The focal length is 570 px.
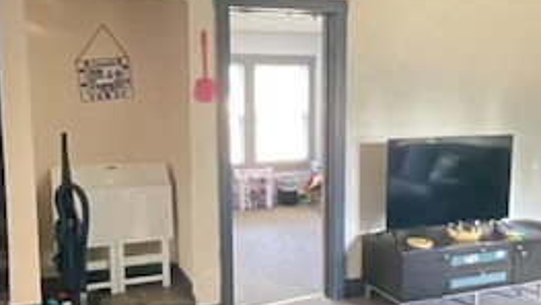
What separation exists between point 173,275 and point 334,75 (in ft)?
5.81

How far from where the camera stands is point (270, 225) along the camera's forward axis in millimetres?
6475

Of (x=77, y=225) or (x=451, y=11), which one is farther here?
(x=451, y=11)

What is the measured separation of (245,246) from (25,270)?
2.70 metres

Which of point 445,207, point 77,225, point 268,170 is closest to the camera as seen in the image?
point 77,225

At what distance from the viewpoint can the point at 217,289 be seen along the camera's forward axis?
361 cm

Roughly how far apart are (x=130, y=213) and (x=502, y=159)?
2624mm

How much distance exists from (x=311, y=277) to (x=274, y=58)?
4072 mm

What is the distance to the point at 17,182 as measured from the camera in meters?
3.02

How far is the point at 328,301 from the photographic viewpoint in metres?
4.02

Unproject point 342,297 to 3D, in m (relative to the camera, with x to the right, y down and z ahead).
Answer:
(0.50, 1.03, 4.07)

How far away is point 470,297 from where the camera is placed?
4.05 m

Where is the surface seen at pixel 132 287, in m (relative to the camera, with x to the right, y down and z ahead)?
(-0.93, 0.91, 3.78)

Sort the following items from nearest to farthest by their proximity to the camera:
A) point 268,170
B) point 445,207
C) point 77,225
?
1. point 77,225
2. point 445,207
3. point 268,170

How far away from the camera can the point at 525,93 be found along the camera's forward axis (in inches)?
183

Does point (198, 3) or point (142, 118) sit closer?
point (198, 3)

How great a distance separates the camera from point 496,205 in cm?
416

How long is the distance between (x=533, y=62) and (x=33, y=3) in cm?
382

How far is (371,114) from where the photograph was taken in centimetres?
409

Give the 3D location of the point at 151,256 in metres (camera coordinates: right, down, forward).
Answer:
(-0.82, 0.71, 3.85)

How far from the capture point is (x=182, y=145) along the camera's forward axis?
142 inches

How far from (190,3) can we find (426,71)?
6.10 feet
